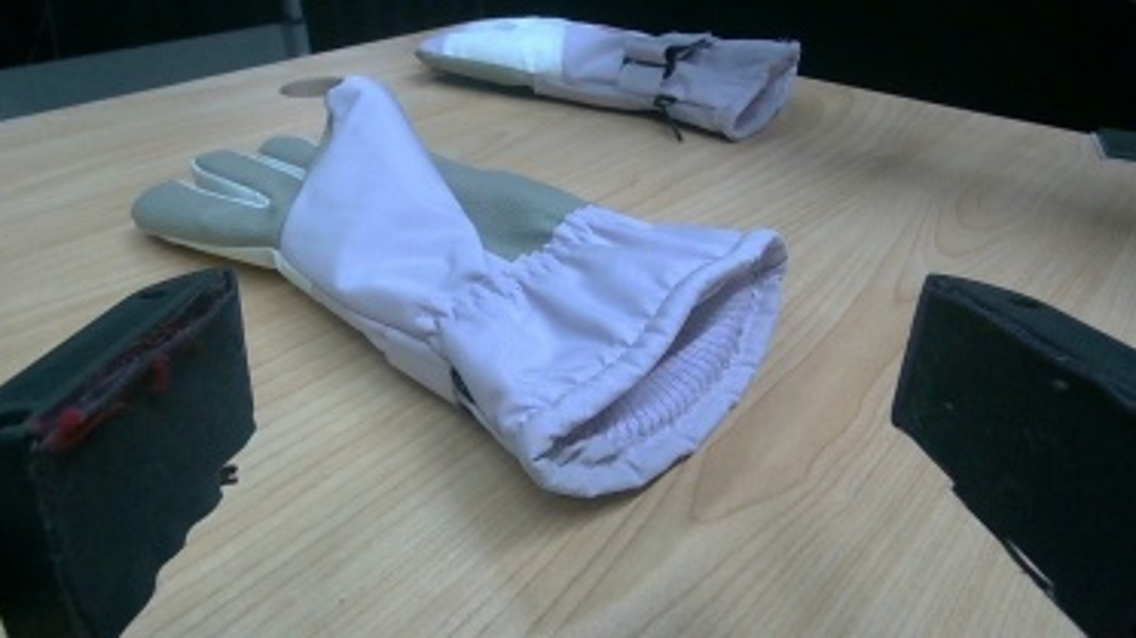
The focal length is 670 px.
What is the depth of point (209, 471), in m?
0.08
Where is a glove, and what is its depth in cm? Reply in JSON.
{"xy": [713, 80], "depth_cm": 36.1}
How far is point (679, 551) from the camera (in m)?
0.15
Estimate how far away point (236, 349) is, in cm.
8.5
